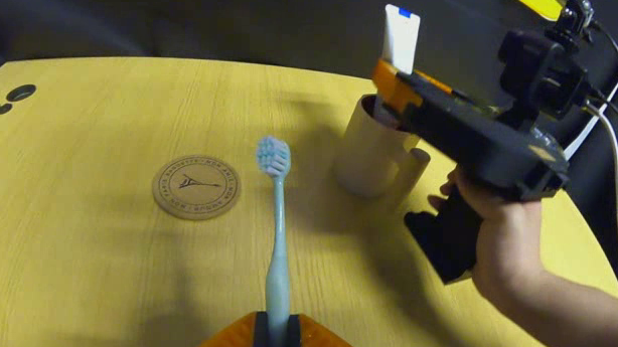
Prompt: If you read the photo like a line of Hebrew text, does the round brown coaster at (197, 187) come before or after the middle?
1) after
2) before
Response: 1) after

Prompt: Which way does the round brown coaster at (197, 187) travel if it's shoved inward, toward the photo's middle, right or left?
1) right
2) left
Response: 1) right

